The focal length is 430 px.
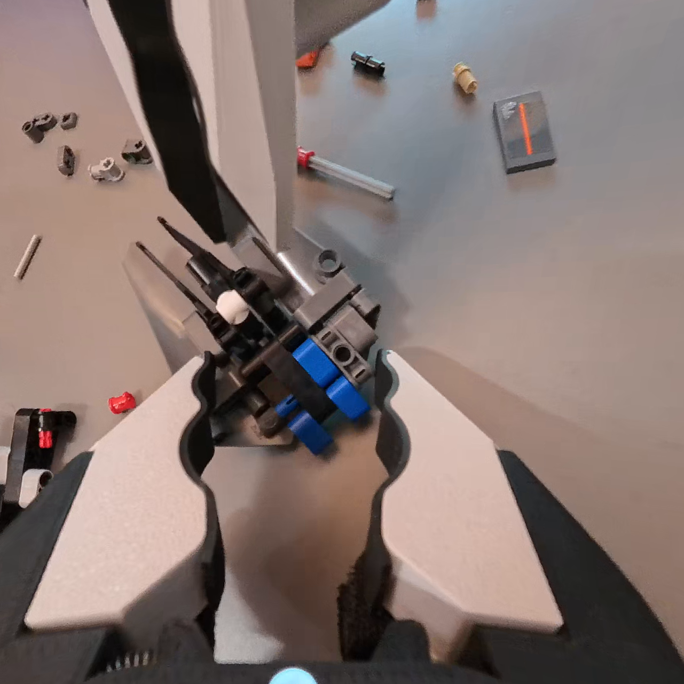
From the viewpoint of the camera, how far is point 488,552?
2.71 inches

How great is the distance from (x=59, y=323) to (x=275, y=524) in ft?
0.459

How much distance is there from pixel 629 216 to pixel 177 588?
0.577ft

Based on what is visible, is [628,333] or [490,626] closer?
[490,626]

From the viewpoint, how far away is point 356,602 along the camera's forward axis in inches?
4.91

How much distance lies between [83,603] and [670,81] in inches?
9.20

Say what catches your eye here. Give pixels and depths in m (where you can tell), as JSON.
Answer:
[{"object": "tan pin", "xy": [465, 78], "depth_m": 0.192}, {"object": "red-tipped axle", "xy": [344, 175], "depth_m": 0.185}, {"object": "red bush", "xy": [121, 402]}, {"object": "table", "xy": [615, 331], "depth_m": 0.148}]

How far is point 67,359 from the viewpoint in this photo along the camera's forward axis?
0.595ft

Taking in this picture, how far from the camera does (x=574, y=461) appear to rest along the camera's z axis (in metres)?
0.134

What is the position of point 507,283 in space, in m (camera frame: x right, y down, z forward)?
(0.056, -0.018, 0.160)

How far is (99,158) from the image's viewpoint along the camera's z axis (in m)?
0.226

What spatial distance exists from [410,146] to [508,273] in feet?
0.227

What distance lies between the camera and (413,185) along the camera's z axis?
0.184m

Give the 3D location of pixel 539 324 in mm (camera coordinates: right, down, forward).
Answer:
(64, -3, 152)

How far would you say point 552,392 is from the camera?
14.3 centimetres

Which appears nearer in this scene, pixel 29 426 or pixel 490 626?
pixel 490 626

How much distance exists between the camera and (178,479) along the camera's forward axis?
0.078 m
